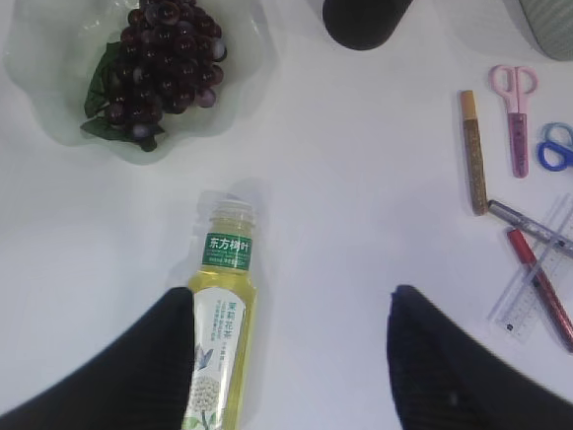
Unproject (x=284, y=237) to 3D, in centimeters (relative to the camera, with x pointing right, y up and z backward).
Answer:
(-0.2, -2.1, -46.3)

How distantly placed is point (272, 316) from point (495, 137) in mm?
292

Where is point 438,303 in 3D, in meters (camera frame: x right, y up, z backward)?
(0.145, -0.084, -0.470)

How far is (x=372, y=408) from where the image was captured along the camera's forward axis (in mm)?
449

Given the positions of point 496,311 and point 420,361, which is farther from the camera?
point 496,311

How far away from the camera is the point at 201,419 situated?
0.37 metres

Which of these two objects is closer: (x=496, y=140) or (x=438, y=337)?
(x=438, y=337)

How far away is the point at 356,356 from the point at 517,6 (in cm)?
41.4

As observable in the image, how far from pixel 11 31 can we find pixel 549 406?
18.43 inches

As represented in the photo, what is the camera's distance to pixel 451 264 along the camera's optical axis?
47.7 cm

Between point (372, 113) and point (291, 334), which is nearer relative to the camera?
point (291, 334)

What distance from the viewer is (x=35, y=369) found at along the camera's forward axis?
0.42 m

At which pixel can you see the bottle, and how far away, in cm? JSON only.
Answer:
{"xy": [221, 326], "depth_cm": 38.5}

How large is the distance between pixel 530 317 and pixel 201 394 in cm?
31.7

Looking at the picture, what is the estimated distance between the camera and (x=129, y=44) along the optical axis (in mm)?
403

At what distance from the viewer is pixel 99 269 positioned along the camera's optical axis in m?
0.44

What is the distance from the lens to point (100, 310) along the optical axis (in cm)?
43.5

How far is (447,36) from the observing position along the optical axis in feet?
1.69
